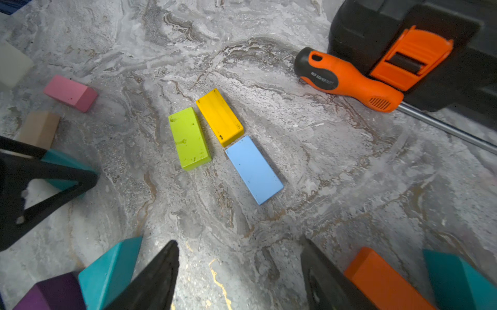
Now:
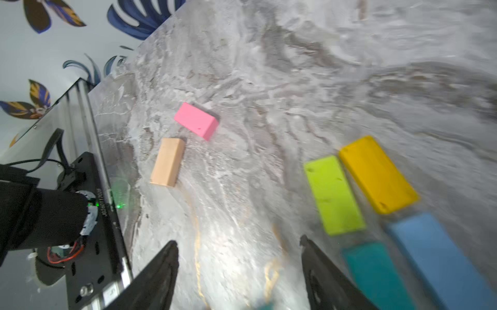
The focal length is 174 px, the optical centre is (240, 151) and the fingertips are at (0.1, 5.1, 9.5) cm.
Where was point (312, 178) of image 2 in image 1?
[173, 126]
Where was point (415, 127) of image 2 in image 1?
[250, 82]
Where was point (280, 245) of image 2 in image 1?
[150, 189]
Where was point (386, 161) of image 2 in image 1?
[225, 105]
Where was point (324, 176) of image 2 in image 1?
[182, 123]
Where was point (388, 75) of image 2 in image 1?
[236, 47]
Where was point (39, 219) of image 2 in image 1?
out of view
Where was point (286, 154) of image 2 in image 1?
[159, 114]
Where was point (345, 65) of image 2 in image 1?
[208, 40]
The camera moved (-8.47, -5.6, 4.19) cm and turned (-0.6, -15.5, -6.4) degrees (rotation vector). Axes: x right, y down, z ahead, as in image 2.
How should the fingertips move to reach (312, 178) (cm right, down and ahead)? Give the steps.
Match in image 1: (173, 126)
Lens distortion: small
With the camera's turn undone = (173, 126) rotated by (0.6, 15.5, 6.4) degrees = (226, 121)
Shift in x = 226 - 312 = -86 px
Pixels from centre = 226 - 240 = -14 px
Depth = (focal length * move right - pixels from centre * move ahead) / shift = (174 * (-8.47) - (-14) * 4.19) / (-86) = (-1473.78 - (-58.66)) / (-86) = -1415.12 / (-86) = 16.5 cm
Right of the camera ~ 6.7 cm
Down from the camera ~ 2.4 cm
Offset = (right, down, depth) - fingertips = (6.7, 2.4, 16.5) - (0.1, 5.1, 9.5) = (6.6, -2.7, 7.0) cm
Would the fingertips close on that exact spot? no
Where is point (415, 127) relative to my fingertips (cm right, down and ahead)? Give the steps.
Match in image 1: (250, 82)
Lens distortion: small
With the camera's turn undone = (250, 82) rotated by (0.6, 15.5, 6.4) degrees = (308, 80)
Shift in x = 308 - 415 = -107 px
Pixels from centre = 308 - 240 = 68 px
Depth = (focal length * move right - pixels from centre * move ahead) / shift = (174 * (-8.47) - 68 * 4.19) / (-107) = (-1473.78 - 284.92) / (-107) = -1758.7 / (-107) = 16.4 cm
Right of the camera ~ 16.5 cm
Down from the camera ~ -2.1 cm
Offset = (right, down, depth) - fingertips = (16.5, -2.1, 16.4) - (0.1, 5.1, 9.5) = (16.4, -7.2, 6.9) cm
Would the fingertips close on that exact spot? no
